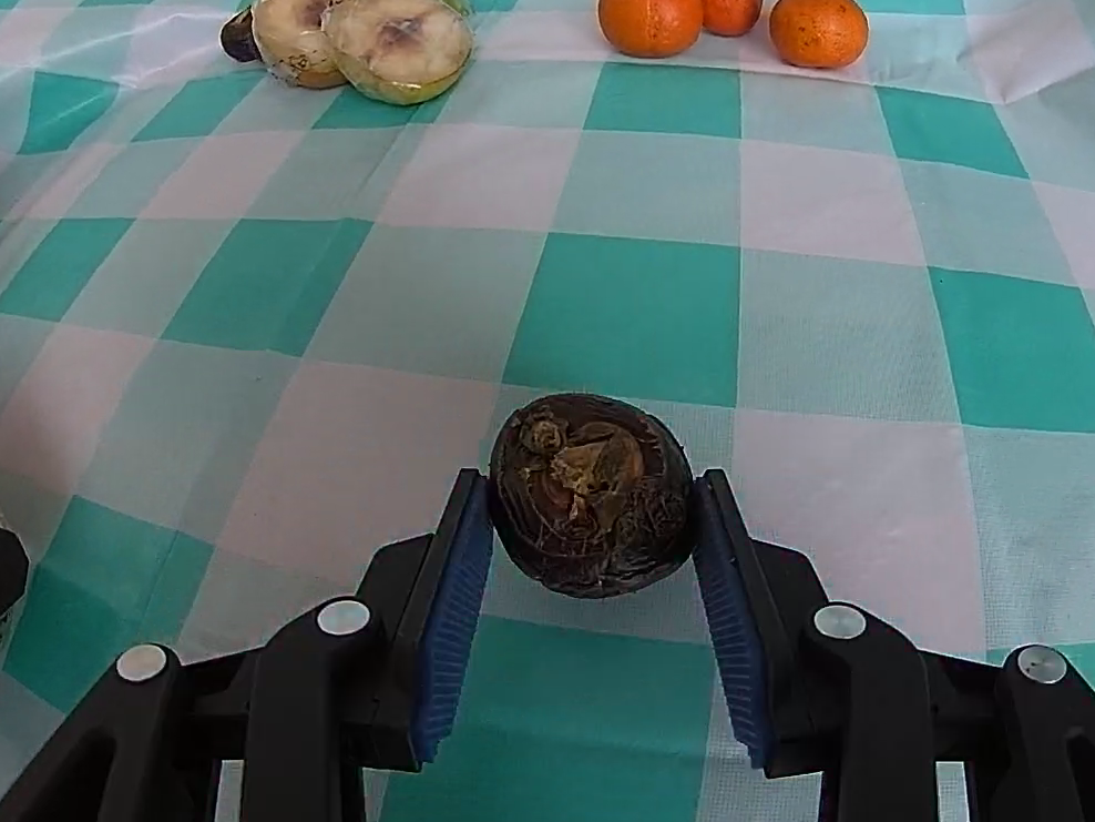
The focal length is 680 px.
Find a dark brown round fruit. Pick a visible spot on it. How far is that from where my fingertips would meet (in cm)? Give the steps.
Where the fingertips would meet: pixel (595, 512), depth ≈ 12.9 cm
Dark brown round fruit: pixel (587, 500), depth ≈ 10.8 cm
Forward = object depth − fingertip depth = 10.8 − 12.9 = -2.1 cm
Right of the fingertips ≈ -0.1 cm
Down from the fingertips ≈ -0.8 cm
Straight-line distance = √(forward² + right² + down²) = √((-2.1)² + (-0.1)² + (-0.8)²) = 2.2 cm
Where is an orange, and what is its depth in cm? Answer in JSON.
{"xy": [816, 24], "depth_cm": 24.6}
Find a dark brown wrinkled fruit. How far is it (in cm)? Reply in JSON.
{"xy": [237, 34], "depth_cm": 30.7}
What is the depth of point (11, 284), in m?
0.210
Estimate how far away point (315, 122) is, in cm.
26.1
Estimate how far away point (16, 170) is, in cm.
27.8
